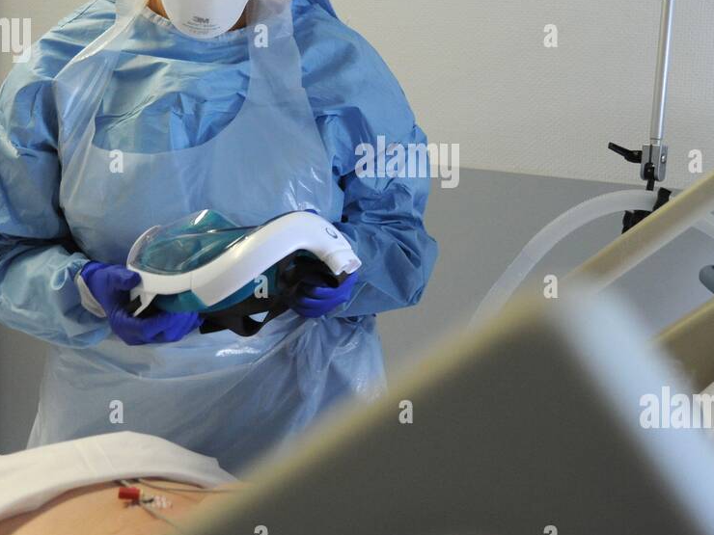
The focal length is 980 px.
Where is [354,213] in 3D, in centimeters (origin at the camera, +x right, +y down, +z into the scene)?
(0, -9, 155)

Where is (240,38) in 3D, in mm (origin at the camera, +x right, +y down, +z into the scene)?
(-178, -352, 1500)

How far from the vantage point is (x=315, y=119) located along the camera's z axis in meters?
1.48

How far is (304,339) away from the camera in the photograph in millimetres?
1441

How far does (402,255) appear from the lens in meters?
1.50

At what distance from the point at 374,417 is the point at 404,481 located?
0.10ft

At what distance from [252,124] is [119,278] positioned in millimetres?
304

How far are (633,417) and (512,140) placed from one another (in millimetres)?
2200

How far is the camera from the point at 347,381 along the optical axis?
147 cm

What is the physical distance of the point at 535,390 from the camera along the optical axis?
1.31 ft

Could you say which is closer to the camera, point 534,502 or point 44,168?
point 534,502

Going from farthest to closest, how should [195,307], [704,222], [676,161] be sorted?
[676,161] → [704,222] → [195,307]

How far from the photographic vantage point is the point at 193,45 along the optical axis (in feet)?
4.88

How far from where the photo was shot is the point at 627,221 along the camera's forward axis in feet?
6.30

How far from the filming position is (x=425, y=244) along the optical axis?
1549 millimetres

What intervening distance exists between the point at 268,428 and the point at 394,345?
125cm

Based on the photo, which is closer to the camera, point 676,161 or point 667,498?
point 667,498

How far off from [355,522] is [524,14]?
7.34 ft

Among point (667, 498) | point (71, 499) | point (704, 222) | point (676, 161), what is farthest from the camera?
point (676, 161)

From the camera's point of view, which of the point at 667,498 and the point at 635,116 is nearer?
the point at 667,498

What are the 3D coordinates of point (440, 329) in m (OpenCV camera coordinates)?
(0.22, 0.16, 2.59)

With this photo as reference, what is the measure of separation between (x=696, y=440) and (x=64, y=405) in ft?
4.04

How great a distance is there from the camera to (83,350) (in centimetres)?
147
